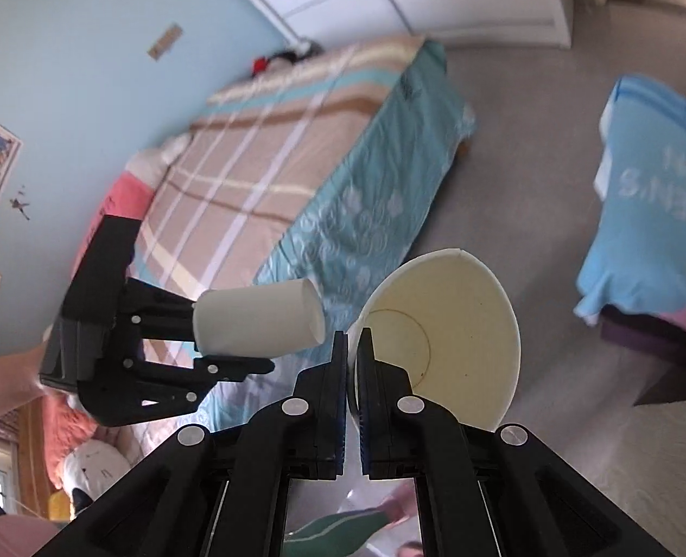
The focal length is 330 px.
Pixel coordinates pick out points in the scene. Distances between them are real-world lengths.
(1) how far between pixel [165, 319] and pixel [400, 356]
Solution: Around 160 mm.
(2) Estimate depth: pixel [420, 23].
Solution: Pixel [420, 23] sits about 1270 mm away.
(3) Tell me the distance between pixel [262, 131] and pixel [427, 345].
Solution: ~1033 mm
